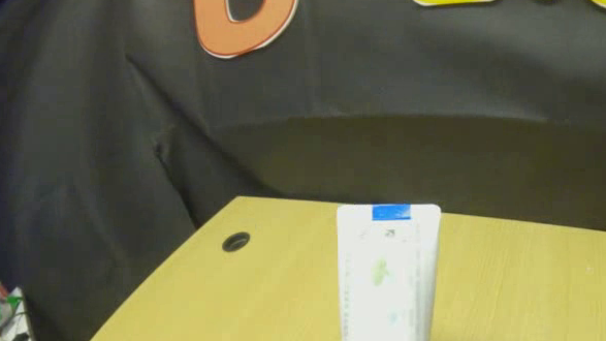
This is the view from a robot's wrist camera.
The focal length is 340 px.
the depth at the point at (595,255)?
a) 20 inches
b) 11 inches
b
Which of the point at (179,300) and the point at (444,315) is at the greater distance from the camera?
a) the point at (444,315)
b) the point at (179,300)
b
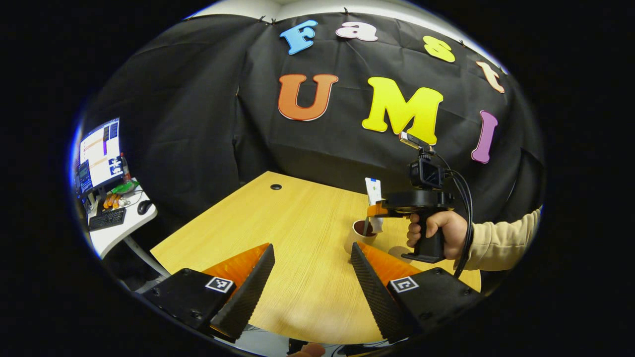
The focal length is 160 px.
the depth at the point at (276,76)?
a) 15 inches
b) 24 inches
b
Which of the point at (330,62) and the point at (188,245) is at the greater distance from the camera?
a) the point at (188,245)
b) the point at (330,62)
b
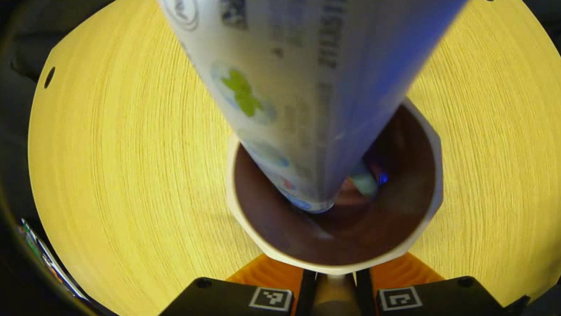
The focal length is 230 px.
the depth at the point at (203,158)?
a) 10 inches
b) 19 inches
a
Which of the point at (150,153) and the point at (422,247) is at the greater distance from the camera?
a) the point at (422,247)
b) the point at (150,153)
b
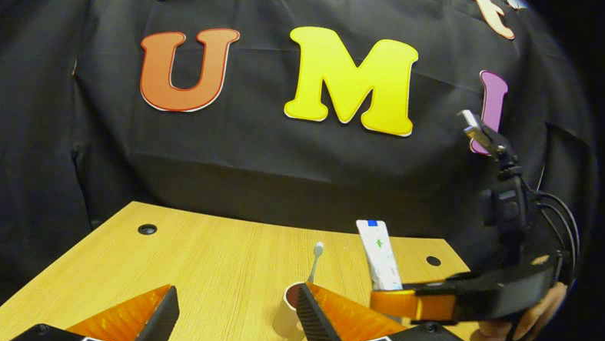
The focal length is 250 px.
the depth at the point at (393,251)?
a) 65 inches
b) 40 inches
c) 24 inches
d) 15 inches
c
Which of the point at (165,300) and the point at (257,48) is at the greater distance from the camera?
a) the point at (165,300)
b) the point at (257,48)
b
